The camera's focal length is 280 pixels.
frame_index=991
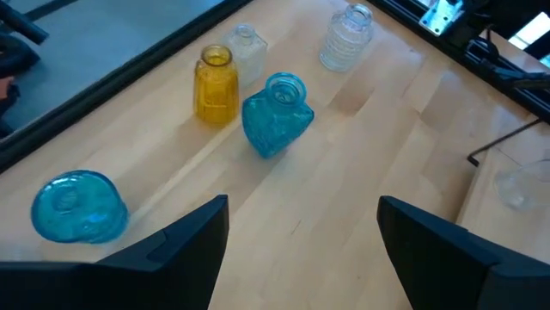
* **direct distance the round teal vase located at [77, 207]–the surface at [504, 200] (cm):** 54.1
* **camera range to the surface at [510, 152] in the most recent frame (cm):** 51.3
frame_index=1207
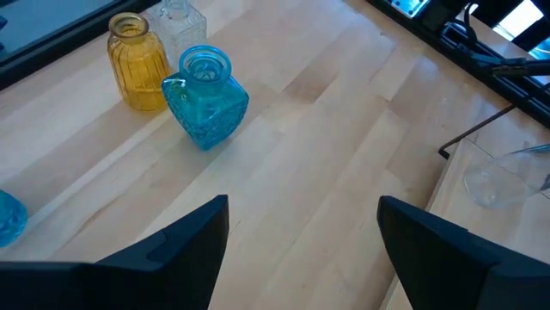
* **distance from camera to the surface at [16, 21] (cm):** 35.4
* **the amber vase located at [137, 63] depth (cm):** 29.0
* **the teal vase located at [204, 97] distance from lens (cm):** 26.8
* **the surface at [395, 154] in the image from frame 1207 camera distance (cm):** 41.9
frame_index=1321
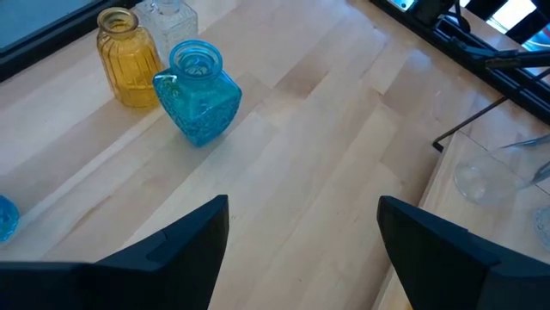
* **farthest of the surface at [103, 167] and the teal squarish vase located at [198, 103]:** surface at [103, 167]
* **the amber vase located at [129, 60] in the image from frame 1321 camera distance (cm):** 28.9
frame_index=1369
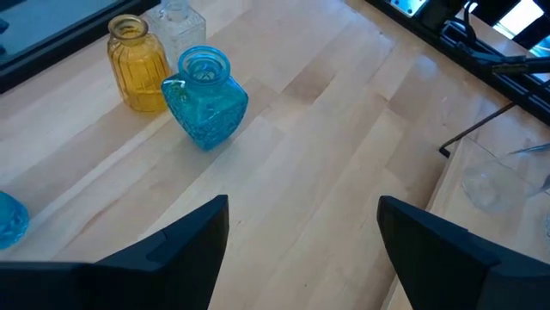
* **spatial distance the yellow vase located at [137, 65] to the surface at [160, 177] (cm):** 12.8
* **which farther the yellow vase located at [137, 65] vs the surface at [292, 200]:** surface at [292, 200]
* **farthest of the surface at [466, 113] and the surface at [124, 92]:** surface at [466, 113]
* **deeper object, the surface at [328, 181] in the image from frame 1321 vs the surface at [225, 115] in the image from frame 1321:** surface at [328, 181] in the image from frame 1321
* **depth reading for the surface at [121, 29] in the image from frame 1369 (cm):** 27.5
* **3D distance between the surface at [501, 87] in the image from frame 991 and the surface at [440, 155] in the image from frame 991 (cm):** 25.5
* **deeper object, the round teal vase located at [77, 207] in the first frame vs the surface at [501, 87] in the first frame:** surface at [501, 87] in the first frame
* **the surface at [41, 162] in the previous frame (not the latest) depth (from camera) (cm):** 30.4
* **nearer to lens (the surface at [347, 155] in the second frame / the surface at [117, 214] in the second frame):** surface at [117, 214] in the second frame
